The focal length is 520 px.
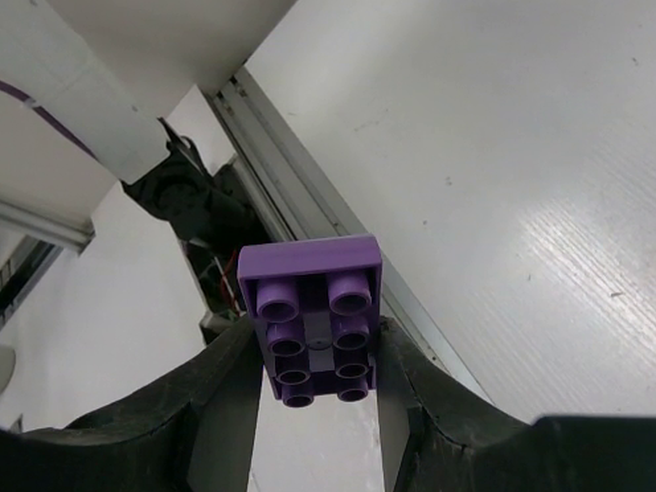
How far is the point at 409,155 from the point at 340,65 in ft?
0.563

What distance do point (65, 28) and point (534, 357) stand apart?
40.3cm

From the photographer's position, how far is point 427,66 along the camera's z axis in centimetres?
50.2

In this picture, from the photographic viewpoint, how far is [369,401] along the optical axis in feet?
1.337

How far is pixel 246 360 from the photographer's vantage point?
11.8 centimetres

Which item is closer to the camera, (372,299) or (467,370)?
(372,299)

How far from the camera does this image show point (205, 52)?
0.732 metres

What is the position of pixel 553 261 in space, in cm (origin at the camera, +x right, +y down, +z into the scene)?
(15.9, 1.1, 36.2)

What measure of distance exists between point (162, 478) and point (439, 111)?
0.455 metres

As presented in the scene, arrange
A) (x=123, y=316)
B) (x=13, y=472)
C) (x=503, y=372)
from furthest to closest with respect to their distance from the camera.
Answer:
1. (x=123, y=316)
2. (x=503, y=372)
3. (x=13, y=472)

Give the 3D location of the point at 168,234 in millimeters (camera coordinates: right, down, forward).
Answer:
(-206, -14, 677)

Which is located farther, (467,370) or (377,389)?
(467,370)

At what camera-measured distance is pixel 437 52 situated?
50.2 centimetres

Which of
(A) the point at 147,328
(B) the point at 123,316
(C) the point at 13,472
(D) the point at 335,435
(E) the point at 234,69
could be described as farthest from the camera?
(E) the point at 234,69

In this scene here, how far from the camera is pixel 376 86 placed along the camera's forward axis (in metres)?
0.538

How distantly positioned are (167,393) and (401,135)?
1.429 feet

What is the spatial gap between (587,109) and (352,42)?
29.0 centimetres

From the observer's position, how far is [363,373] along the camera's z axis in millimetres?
141

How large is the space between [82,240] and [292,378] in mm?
761

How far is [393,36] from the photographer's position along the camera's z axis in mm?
548

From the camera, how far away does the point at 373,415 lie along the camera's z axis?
401 millimetres

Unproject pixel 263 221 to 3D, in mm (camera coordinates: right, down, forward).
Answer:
(-69, -26, 561)

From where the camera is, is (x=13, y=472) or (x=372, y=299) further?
(x=372, y=299)
